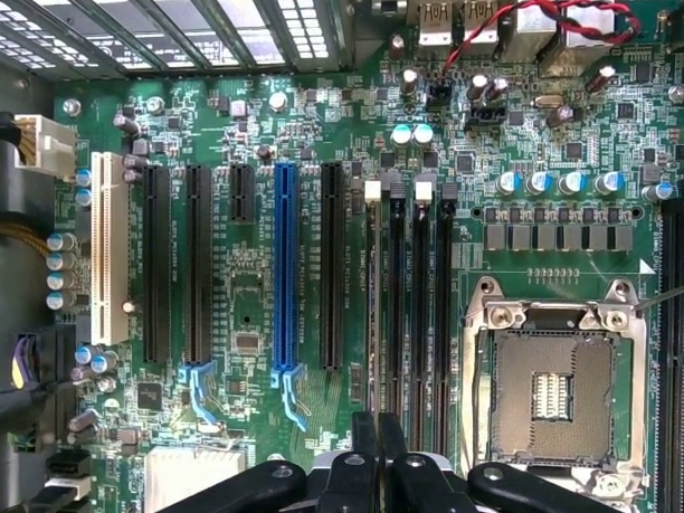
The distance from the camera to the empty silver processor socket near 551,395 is 7.5 in.
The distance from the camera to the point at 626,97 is 7.4 in.
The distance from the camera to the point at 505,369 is 7.5 in.
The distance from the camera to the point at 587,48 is 6.4 in.
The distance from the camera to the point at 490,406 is 7.6 in.
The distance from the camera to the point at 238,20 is 6.3 in.
